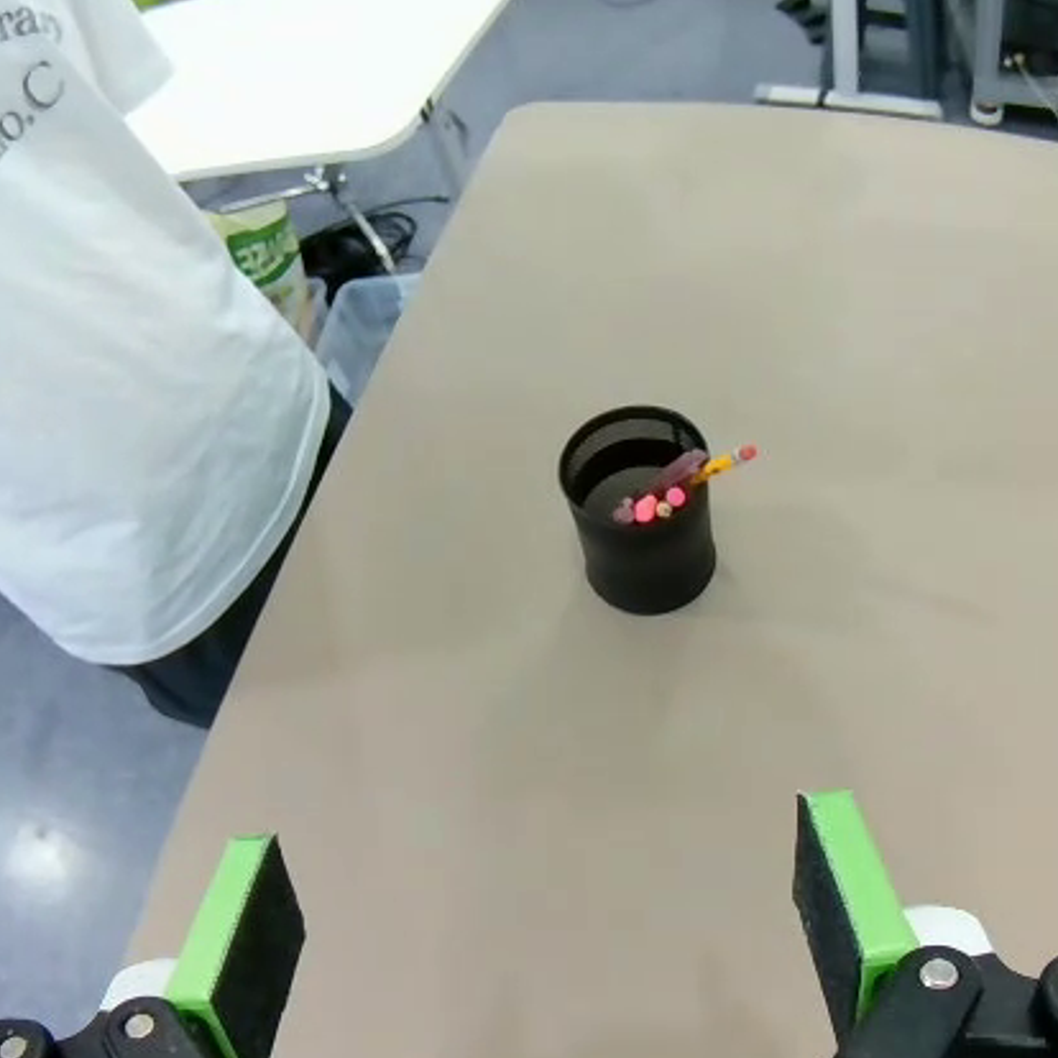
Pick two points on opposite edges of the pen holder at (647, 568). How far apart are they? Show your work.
Actual size ≈ 12.1 cm
Edges: (629, 407), (645, 611)
Apparent size = √((645 − 629)² + (611 − 407)²) = 205 px
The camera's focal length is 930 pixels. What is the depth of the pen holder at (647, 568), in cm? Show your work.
Depth = focal length × actual size ÷ apparent size = 930 × 12.1 ÷ 205 = 54.9 cm
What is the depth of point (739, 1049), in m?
0.428
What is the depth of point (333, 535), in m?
0.644
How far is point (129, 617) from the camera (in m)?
0.732
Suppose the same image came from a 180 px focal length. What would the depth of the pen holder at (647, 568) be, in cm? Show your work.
Depth = focal length × actual size ÷ apparent size = 180 × 12.1 ÷ 205 = 10.6 cm
